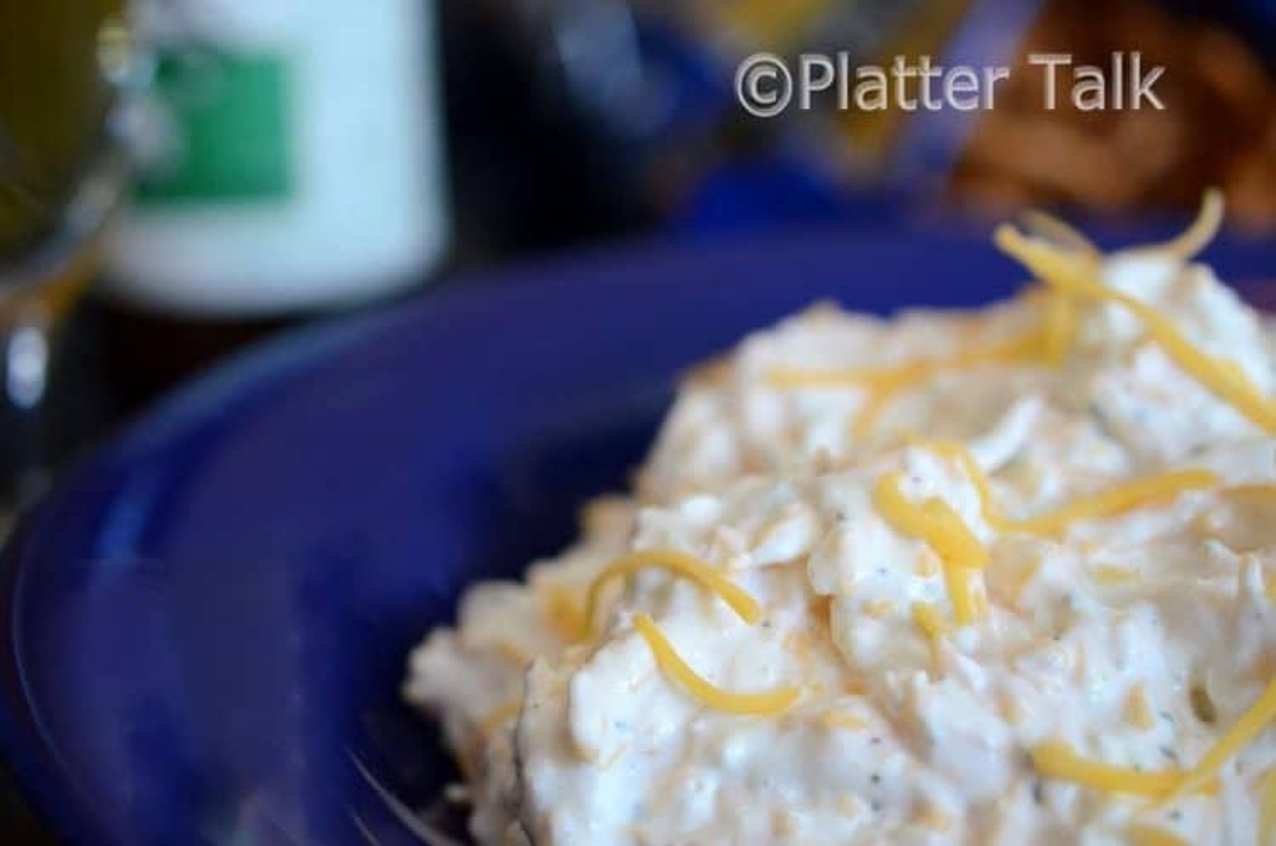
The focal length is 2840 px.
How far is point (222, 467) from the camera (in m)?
0.304
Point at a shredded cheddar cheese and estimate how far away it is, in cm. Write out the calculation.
Position in the image: (1074, 508)
Edges: (914, 443), (1217, 484)
Size in pixels = √((1217 - 914)² + (484 - 443)²) = 306 px
Actual size ≈ 2.8 cm
Distance = focal length × actual size / size in pixels = 2840 × 2.8 / 306 = 26.0 cm
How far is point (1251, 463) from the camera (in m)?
0.263
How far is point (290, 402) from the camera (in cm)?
31.8
